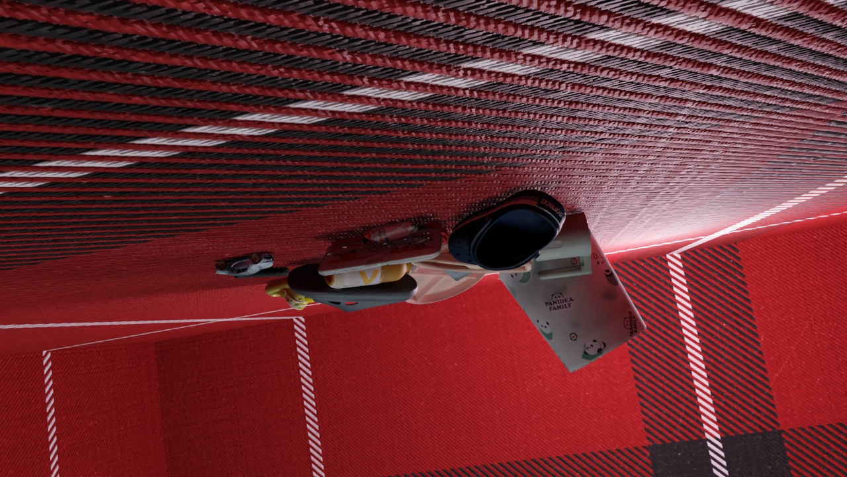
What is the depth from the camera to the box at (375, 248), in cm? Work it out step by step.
Edge pixels: (324, 255), (448, 236)
True size parallel to the image plane ≈ 20.7 cm
Size in pixels = √((448 − 324)² + (255 − 236)²) = 125 px
Focal length ≈ 610 px
Depth = focal length × true size ÷ size in pixels = 610 × 20.7 ÷ 125 = 101.0 cm
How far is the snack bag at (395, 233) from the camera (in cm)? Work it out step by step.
Edge pixels: (365, 238), (421, 226)
True size parallel to the image plane ≈ 9.0 cm
Size in pixels = √((421 − 365)² + (238 − 226)²) = 57 px
Depth = focal length × true size ÷ size in pixels = 610 × 9.0 ÷ 57 = 96.3 cm
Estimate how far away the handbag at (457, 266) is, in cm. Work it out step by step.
Edge pixels: (410, 263), (531, 267)
True size parallel to the image plane ≈ 22.7 cm
Size in pixels = √((531 − 410)² + (267 − 263)²) = 121 px
Depth = focal length × true size ÷ size in pixels = 610 × 22.7 ÷ 121 = 114.4 cm
